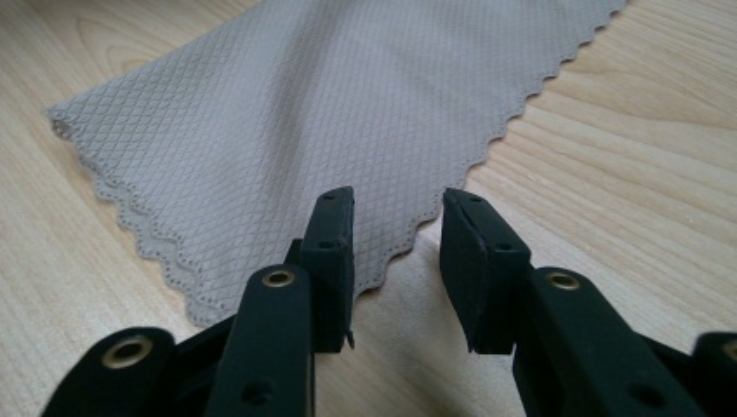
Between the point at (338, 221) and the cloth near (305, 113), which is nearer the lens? the point at (338, 221)
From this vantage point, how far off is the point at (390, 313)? 105mm
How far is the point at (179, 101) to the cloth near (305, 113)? 45mm
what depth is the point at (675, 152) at 129mm
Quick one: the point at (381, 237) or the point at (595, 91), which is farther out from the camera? the point at (595, 91)
